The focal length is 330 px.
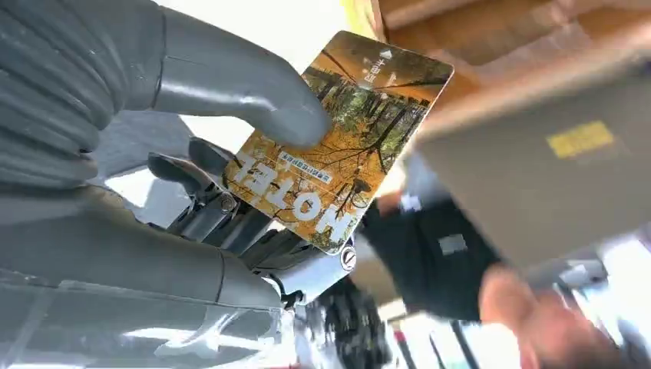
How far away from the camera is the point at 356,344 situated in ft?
6.00
